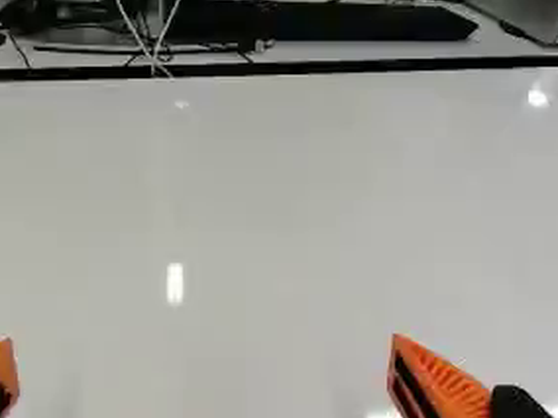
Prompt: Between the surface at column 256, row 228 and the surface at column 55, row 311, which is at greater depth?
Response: The surface at column 256, row 228

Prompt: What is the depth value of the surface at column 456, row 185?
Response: Around 18 inches

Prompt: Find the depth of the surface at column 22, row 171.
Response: Around 16 inches

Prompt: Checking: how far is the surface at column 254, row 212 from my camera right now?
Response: Around 15 inches

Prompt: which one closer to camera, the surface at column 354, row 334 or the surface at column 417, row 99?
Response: The surface at column 354, row 334

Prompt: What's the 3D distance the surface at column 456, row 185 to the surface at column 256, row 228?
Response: Around 8 inches

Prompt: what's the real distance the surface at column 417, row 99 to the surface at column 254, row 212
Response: Around 12 inches

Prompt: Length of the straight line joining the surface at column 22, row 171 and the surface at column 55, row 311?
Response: Around 7 inches

